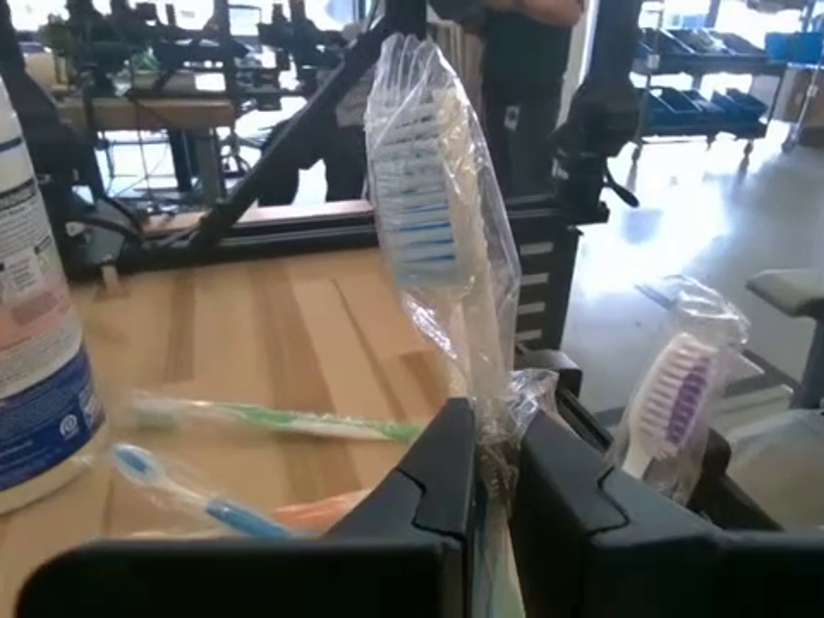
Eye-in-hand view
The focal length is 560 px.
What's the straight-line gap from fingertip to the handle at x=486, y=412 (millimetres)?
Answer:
15
